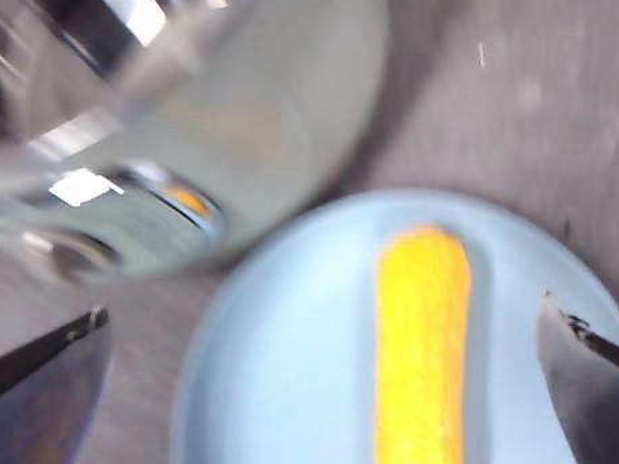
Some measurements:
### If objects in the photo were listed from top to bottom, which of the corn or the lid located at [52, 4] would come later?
the corn

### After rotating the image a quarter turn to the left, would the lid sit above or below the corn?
below

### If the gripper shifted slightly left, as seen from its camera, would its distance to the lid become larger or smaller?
smaller

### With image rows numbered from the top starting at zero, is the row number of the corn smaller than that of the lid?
no

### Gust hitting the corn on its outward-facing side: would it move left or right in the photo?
left

